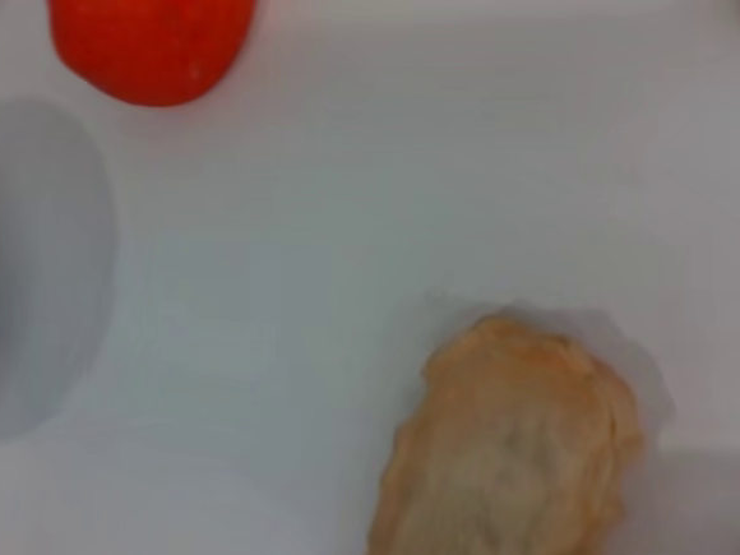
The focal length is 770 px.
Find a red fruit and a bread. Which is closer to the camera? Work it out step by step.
Red fruit: pixel (148, 51), depth ≈ 26.9 cm
Bread: pixel (542, 479), depth ≈ 19.6 cm
Compare the depths: 19.6 < 26.9
Answer: bread
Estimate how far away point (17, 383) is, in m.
0.33
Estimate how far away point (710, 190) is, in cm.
21.5
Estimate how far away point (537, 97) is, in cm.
24.1
